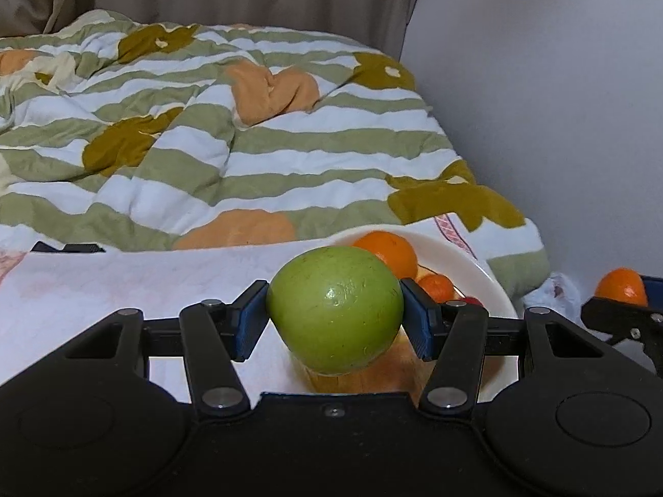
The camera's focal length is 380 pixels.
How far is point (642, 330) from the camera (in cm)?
12.9
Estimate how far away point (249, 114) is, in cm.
75.2
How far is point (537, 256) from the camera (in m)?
0.534
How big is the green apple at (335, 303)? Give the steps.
Real size ≈ 4.5 cm
Edge pixels: (297, 256), (377, 356)
Apparent size = √((377 − 297)² + (356 − 256)²) = 128 px
